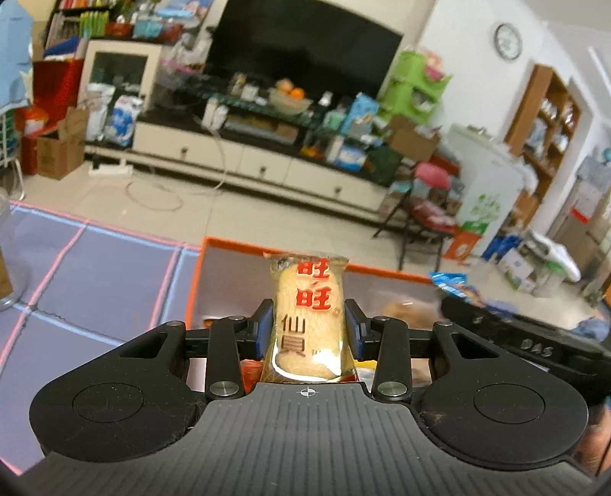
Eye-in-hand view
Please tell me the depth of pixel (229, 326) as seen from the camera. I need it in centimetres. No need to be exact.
9 centimetres
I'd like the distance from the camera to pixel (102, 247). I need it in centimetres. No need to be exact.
29 centimetres
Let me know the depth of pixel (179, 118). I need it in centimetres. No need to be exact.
126 centimetres
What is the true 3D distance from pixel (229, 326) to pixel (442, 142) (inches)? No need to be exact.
73 inches
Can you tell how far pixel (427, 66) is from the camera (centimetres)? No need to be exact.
146 centimetres
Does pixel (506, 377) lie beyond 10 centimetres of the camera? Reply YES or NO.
NO
